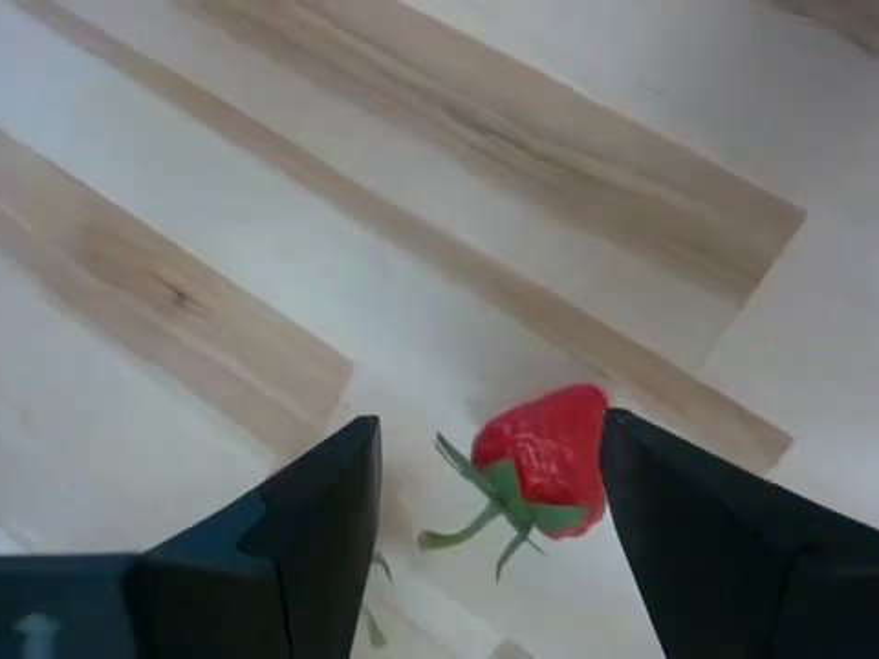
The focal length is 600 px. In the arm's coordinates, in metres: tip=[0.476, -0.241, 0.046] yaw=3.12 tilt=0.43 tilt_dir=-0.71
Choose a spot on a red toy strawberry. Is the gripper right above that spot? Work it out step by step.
Red toy strawberry: pixel (530, 467)
Going straight down, the gripper lands at: (516, 412)
Offset right in the picture ≈ 0.004 m
Offset up in the picture ≈ -0.011 m
Picture right, in the arm's axes = (cos(yaw), sin(yaw)) = (cos(3.12), sin(3.12)) = (-1.000, 0.022)
Picture up, in the arm's axes = (-sin(yaw), cos(yaw)) = (-0.022, -1.000)
Move = offset right × picture right + offset up × picture up = 0.004 × (-1.000, 0.022) + (-0.011) × (-0.022, -1.000) = (-0.004, 0.011) m
New position = tip + move = (0.476, -0.241) + (-0.004, 0.011) = (0.472, -0.230) m
Distance to move = √((-0.004)² + 0.011²) = 0.012 m
Lined up (within 0.02 m)? 0.012 < 0.02, so yes
